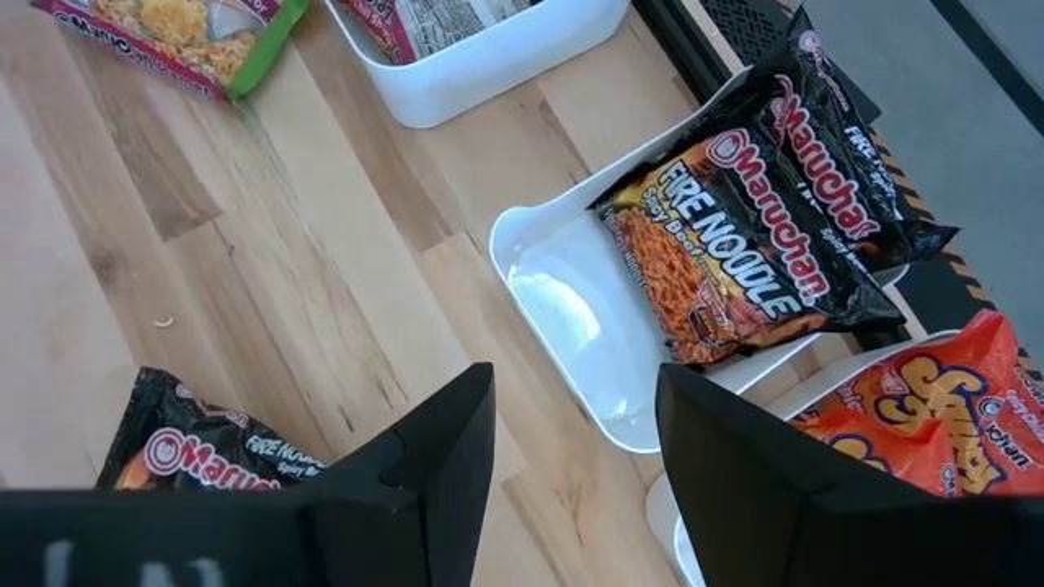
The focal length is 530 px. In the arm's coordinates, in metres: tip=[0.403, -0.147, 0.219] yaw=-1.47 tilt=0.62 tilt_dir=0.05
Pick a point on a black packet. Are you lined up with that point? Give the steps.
Black packet: at (759, 220)
Where the gripper would land if lowered vertically: (535, 421)
Gap right in the picture ≈ 0.109 m
Gap up in the picture ≈ 0.096 m
Picture right, in the arm's axes = (cos(yaw), sin(yaw)) = (cos(-1.47), sin(-1.47)) = (0.101, -0.995)
Picture up, in the arm's axes = (-sin(yaw), cos(yaw)) = (0.995, 0.101)
Move = gap right × picture right + gap up × picture up = 0.109 × (0.101, -0.995) + 0.096 × (0.995, 0.101) = (0.107, -0.099) m
Goal = tip + move = (0.403, -0.147) + (0.107, -0.099) = (0.510, -0.246) m
Distance to move = √(0.107² + (-0.099)²) = 0.146 m
Lined up (within 0.02 m)? 0.146 ≥ 0.02, so no
